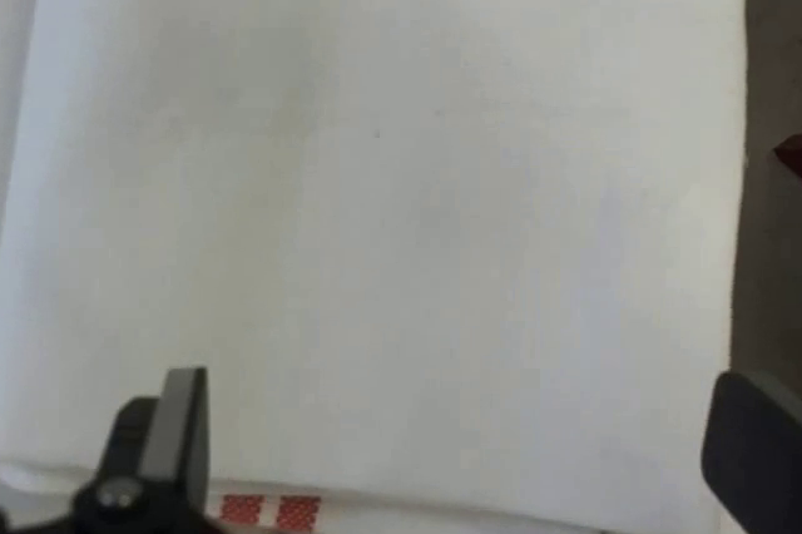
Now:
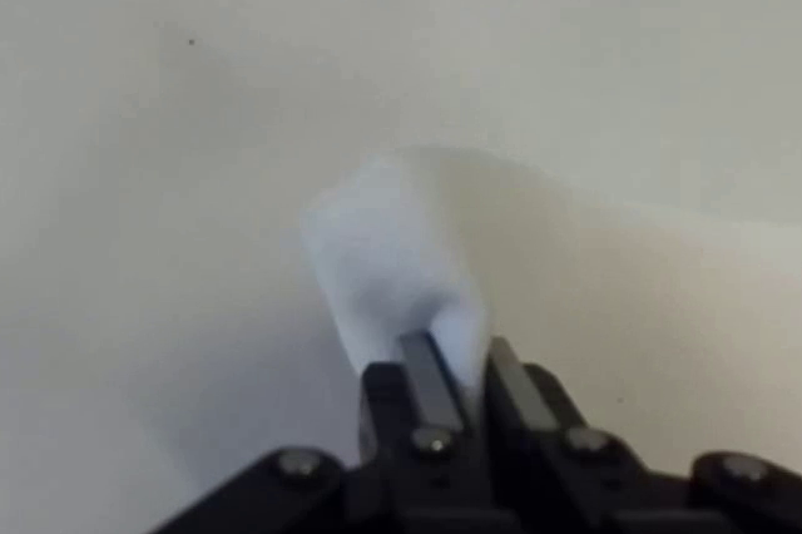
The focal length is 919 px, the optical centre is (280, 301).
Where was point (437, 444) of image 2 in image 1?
on the gripper
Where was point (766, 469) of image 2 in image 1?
on the gripper
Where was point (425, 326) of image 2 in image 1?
moved
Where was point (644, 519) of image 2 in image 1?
on the gripper
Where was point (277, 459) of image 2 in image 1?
on the gripper
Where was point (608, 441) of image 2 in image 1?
on the gripper
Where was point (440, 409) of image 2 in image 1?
on the gripper
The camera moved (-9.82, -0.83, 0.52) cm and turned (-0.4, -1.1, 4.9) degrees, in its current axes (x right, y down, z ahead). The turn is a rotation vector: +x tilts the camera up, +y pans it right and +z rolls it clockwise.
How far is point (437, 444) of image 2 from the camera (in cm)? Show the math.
In image 1: it moves with the camera, so can't triangulate
Estimated depth ≈ 12.8 cm
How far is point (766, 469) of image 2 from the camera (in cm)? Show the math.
In image 1: it moves with the camera, so can't triangulate
Estimated depth ≈ 12.1 cm
